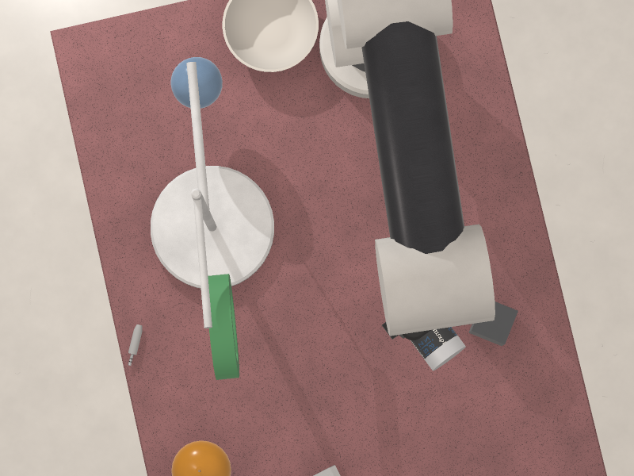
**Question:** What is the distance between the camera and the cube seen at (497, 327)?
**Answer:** about 2.27 m

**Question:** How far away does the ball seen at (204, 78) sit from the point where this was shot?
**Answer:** about 2.23 m

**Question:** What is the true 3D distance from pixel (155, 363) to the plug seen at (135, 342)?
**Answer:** about 0.04 m

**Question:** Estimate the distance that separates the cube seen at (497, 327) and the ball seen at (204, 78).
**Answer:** about 0.44 m

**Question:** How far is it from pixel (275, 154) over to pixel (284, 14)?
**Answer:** about 0.17 m

